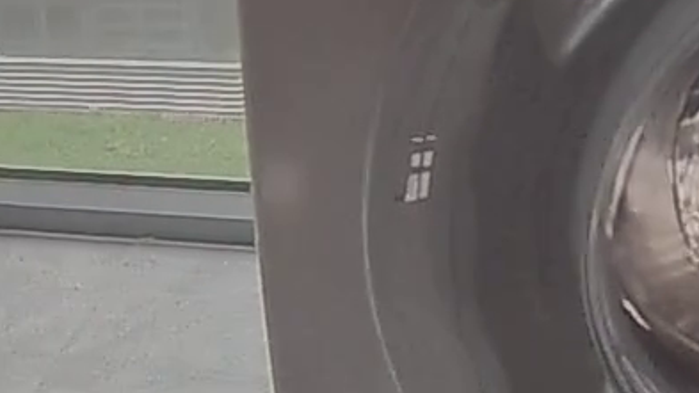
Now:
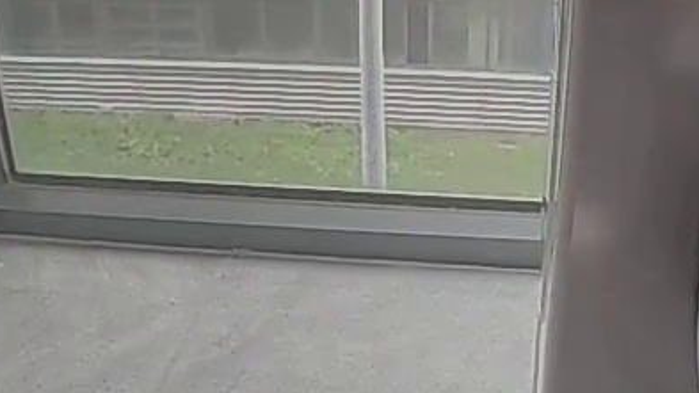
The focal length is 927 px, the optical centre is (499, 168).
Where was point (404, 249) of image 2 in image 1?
hidden
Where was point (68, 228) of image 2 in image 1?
out of view
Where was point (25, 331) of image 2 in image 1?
out of view
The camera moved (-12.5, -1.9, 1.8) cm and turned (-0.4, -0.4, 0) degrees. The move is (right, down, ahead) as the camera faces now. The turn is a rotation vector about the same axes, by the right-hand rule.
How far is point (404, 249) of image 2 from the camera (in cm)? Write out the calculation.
In image 1: hidden, so can't triangulate
Estimated depth ~ 118.4 cm
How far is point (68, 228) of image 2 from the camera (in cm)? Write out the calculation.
In image 1: out of view, so can't triangulate
Estimated depth ~ 119.9 cm
